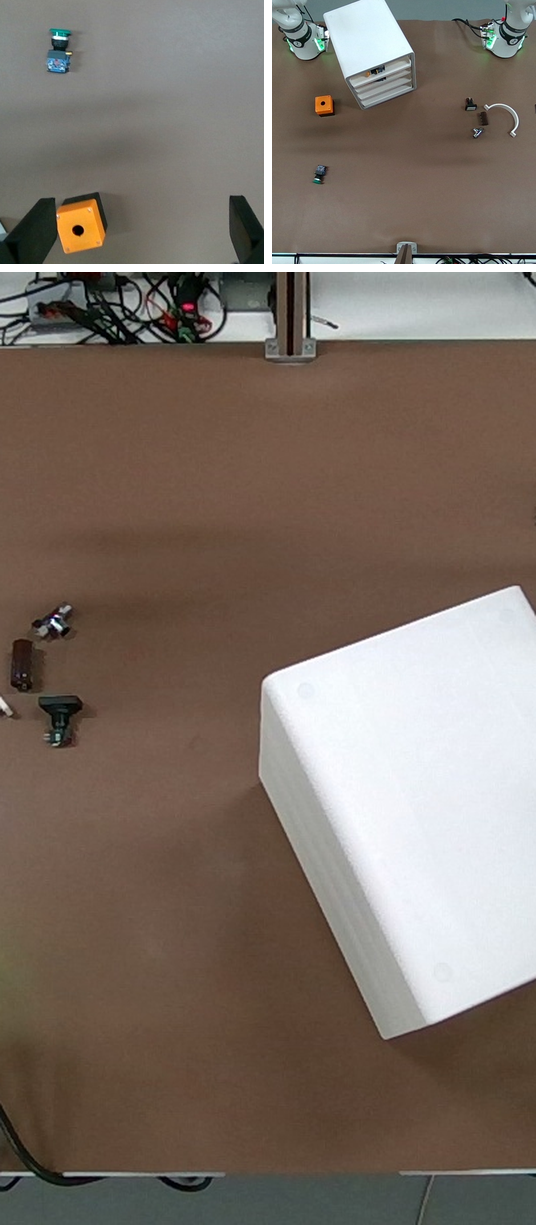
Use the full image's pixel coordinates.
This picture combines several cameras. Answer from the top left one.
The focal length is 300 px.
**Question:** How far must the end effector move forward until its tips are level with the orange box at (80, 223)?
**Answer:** 0.349m.

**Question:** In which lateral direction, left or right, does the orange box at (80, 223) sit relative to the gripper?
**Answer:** Left.

